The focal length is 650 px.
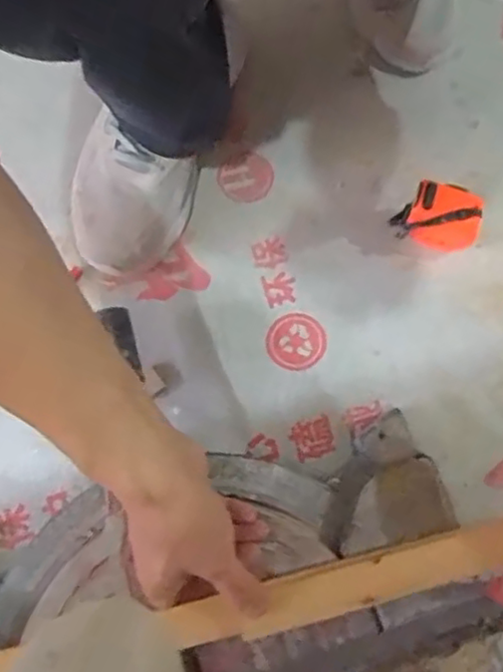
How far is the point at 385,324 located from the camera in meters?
0.60

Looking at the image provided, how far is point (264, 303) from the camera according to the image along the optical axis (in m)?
0.60

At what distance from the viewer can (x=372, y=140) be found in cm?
64.1

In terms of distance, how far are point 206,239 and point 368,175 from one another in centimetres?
16.7

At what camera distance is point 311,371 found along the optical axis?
588 millimetres

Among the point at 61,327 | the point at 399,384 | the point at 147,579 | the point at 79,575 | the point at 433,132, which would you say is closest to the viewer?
the point at 61,327

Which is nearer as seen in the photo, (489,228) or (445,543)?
(445,543)

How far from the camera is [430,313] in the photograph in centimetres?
60.1

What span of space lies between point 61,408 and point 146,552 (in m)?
0.12

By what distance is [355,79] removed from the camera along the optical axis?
0.65m

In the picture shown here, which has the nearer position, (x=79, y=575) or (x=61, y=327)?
(x=61, y=327)

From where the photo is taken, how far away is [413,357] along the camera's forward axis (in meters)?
0.59

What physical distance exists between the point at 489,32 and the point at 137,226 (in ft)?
1.35

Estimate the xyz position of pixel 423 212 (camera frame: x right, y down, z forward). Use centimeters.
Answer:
(14.8, -10.5, 56.0)

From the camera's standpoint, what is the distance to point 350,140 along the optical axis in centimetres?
64.2

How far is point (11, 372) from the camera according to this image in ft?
1.05

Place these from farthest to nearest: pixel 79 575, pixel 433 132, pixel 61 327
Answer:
pixel 433 132, pixel 79 575, pixel 61 327

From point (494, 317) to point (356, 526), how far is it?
24.4 centimetres

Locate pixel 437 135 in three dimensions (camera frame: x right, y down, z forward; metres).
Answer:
(0.184, -0.197, 0.646)

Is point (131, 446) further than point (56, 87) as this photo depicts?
No

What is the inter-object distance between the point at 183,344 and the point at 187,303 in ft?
0.13

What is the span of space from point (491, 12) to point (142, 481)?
59.2cm

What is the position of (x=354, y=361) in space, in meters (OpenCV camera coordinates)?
(0.093, 0.023, 0.589)
